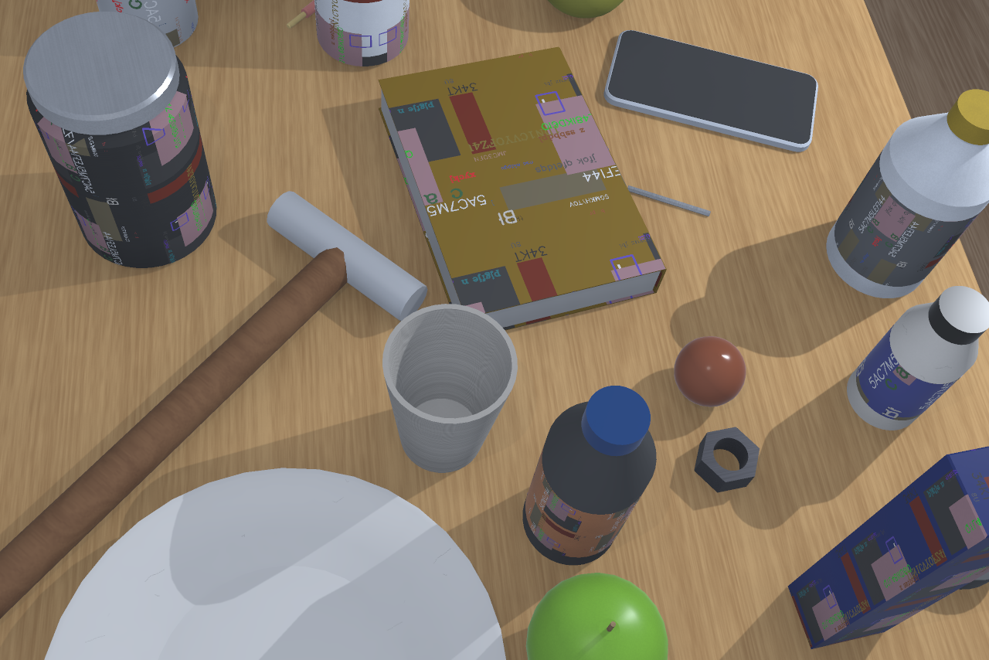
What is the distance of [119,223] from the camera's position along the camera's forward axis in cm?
60.6

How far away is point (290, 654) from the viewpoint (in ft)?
1.78

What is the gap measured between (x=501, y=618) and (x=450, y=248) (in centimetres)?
22.5

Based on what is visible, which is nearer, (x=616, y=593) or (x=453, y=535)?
(x=616, y=593)

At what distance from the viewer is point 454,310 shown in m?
0.56

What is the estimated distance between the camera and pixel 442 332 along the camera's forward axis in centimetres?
57.1

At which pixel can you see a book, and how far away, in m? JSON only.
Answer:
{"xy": [518, 189], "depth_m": 0.676}

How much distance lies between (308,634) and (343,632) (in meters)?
0.02

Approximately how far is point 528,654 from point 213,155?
1.285 feet

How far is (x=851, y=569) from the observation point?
517mm

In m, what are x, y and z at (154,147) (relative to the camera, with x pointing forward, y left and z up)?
(0.563, 0.184, 0.098)

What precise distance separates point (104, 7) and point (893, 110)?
22.56 inches

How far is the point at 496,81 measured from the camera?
720 millimetres

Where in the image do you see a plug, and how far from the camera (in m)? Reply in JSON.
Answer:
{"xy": [304, 14], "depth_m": 0.768}

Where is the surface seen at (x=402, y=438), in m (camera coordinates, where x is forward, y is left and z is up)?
(0.588, 0.052, -0.061)

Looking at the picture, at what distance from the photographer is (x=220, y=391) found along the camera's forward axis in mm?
596

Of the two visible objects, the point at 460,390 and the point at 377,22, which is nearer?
the point at 460,390

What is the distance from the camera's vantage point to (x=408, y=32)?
76.1 cm

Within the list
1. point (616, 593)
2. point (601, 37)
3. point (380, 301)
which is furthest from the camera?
point (601, 37)
